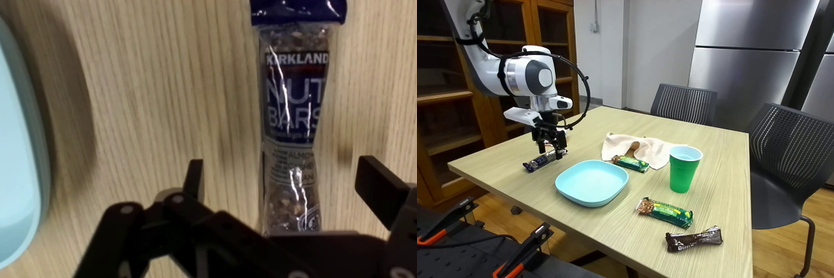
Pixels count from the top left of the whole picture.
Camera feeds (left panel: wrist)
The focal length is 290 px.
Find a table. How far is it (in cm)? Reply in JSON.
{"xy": [156, 84], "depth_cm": 16.7}
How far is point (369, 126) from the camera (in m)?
0.17
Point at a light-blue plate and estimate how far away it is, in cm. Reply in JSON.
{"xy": [1, 128], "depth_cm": 17.9}
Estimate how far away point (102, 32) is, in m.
0.16
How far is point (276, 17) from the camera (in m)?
0.14
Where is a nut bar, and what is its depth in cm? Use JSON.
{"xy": [293, 104], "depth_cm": 14.4}
